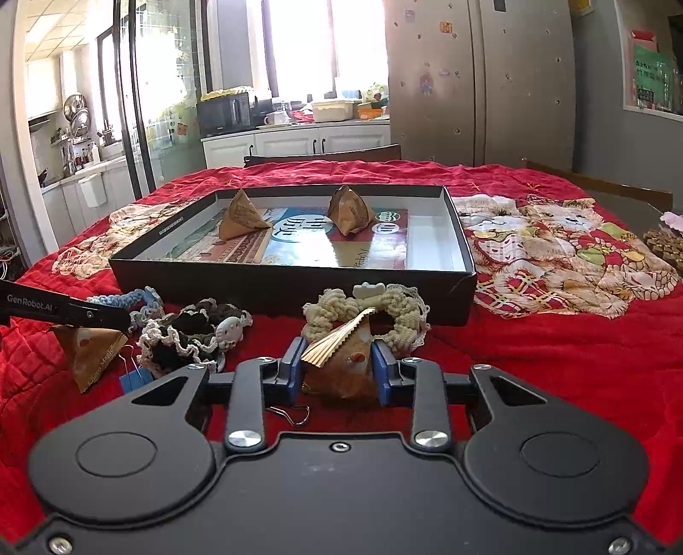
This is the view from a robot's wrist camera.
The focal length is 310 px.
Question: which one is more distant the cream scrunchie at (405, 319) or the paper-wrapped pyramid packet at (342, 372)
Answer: The cream scrunchie, I'd say.

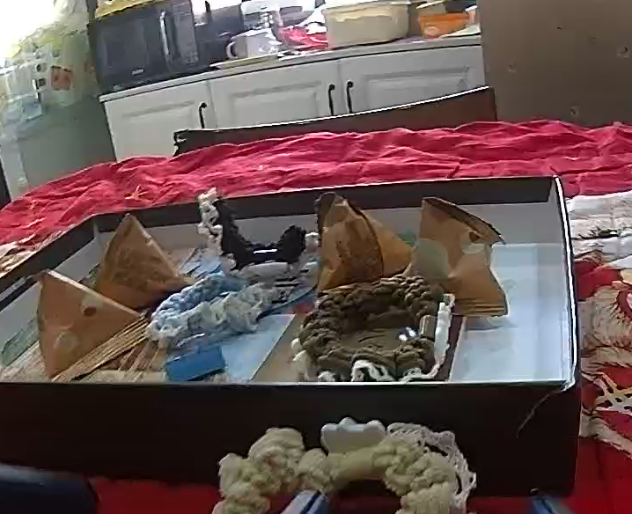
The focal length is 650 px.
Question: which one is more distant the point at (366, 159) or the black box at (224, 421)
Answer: The point at (366, 159), I'd say.

